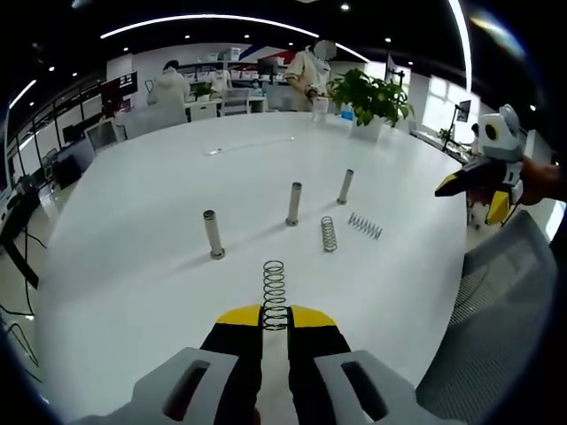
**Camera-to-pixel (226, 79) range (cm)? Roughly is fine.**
It's 320 cm away.

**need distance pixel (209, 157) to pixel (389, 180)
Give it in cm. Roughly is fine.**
Around 45 cm.

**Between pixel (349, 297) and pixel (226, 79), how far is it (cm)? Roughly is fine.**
I'd say 462 cm.

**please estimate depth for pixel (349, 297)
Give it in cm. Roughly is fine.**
The camera is 17 cm from pixel (349, 297).

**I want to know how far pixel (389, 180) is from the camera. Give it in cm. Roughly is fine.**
Somewhere near 40 cm.

